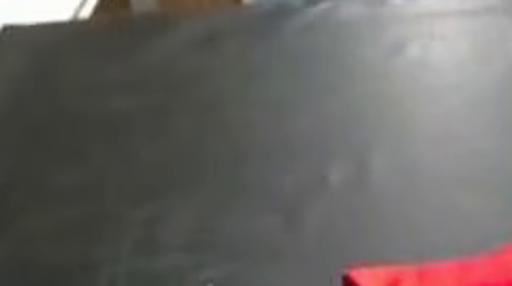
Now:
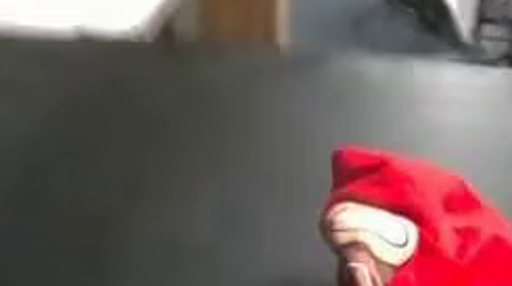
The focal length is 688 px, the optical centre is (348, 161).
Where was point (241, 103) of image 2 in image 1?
[204, 84]
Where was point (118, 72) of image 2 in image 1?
[62, 73]
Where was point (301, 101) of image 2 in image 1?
[271, 67]
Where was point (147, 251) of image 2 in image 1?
out of view
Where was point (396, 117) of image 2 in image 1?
[378, 66]
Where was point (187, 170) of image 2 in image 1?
[153, 182]
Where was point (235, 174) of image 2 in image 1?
[207, 176]
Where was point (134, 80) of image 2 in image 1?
[82, 80]
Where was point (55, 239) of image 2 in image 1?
out of view
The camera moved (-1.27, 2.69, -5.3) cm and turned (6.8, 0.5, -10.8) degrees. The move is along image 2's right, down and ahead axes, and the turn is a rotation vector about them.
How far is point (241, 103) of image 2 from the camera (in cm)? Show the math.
Match in image 1: (204, 84)
Lens distortion: small
With the camera's turn undone = (204, 84) rotated by (-6.8, -0.5, 10.8) degrees = (208, 139)
Disparity in y = 139 - 103 = 36 px
Pixels from centre = 139 - 161 = -22 px
Depth = (focal length × move down - pixels from centre × move ahead) / disparity = (688 × 2.69 - (-22) × (-5.3)) / 36 = (1850.72 - 116.6) / 36 = 1734.12 / 36 = 48.2 cm
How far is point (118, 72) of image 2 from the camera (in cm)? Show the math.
Match in image 1: (62, 73)
Lens distortion: small
With the camera's turn undone = (62, 73) rotated by (-6.8, -0.5, 10.8) degrees = (72, 103)
Disparity in x = 72 - 118 = -46 px
Pixels from centre = 72 - 348 = -276 px
Depth = (focal length × move right - pixels from centre × move ahead) / disparity = (688 × (-1.27) - (-276) × (-5.3)) / (-46) = (-873.76 - 1462.8) / (-46) = -2336.56 / (-46) = 50.8 cm
